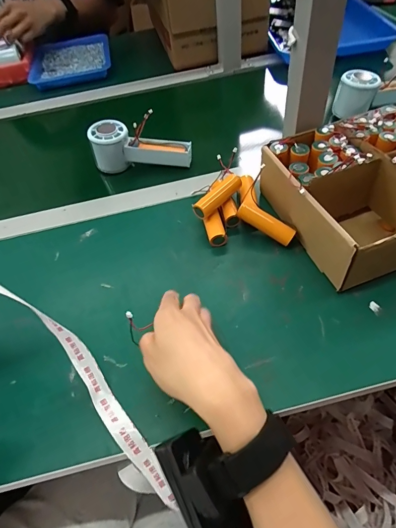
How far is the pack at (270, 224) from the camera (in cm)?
40.0
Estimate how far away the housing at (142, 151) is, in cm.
51.4
